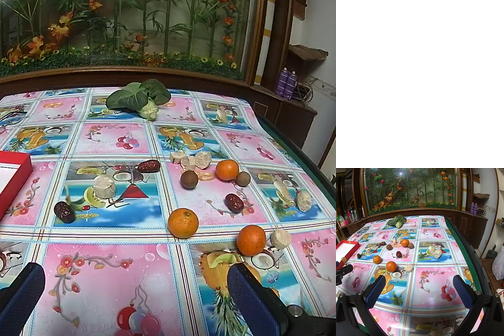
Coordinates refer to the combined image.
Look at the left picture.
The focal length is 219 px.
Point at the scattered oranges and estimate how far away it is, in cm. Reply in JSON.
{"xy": [183, 222], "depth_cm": 21.4}
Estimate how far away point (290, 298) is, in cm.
16.9
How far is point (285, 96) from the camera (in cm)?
111.2
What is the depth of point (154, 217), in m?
0.248
